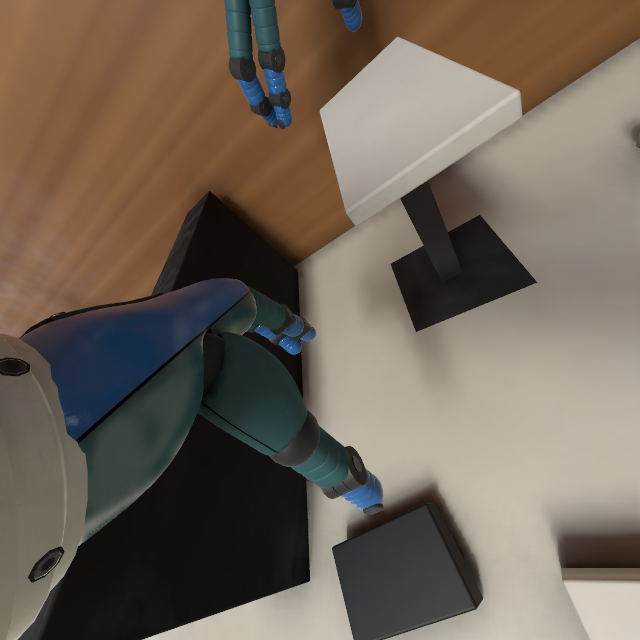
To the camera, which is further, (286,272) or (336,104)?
(286,272)

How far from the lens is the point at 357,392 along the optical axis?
0.321m

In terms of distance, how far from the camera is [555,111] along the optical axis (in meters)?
0.339

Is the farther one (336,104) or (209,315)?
(336,104)

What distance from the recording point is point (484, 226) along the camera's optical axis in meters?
0.323

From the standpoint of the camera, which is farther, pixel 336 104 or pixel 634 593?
pixel 336 104

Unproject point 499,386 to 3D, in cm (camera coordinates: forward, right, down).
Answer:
(23.7, 16.4, 6.1)

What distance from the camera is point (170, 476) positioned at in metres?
0.196

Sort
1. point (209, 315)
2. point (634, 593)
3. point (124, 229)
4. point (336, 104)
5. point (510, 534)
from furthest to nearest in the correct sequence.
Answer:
point (124, 229)
point (336, 104)
point (510, 534)
point (634, 593)
point (209, 315)

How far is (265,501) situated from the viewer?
252 millimetres

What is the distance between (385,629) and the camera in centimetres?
18.8

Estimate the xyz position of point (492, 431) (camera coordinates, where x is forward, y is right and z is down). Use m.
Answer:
(0.225, 0.150, 0.097)

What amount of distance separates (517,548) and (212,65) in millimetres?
550

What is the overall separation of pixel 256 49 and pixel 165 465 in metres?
0.421

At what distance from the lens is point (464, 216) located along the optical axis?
348mm

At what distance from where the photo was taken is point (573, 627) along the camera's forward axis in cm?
15.8

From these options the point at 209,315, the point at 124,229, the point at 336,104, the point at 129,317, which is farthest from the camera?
the point at 124,229

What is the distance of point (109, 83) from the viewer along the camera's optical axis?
31.1 centimetres

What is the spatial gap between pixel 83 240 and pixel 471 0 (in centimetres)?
65.5

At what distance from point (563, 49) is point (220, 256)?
0.501 metres

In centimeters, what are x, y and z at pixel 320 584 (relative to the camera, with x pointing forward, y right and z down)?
(24.9, 0.0, 25.5)

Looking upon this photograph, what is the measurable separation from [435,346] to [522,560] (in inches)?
6.96

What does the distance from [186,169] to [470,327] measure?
0.447 metres
